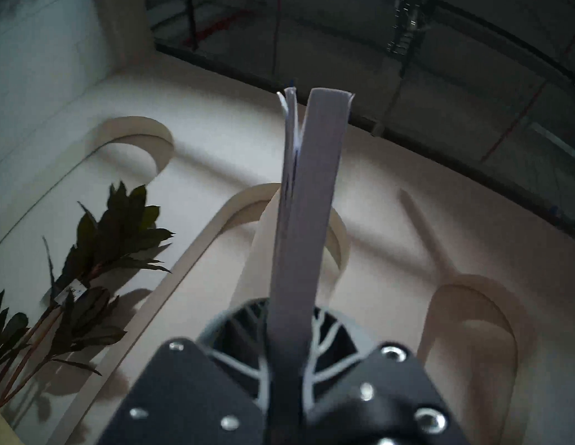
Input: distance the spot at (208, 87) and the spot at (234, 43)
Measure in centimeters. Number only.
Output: 64.5
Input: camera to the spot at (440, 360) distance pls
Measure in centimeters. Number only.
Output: 141.0
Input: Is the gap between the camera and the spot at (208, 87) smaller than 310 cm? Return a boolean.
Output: True
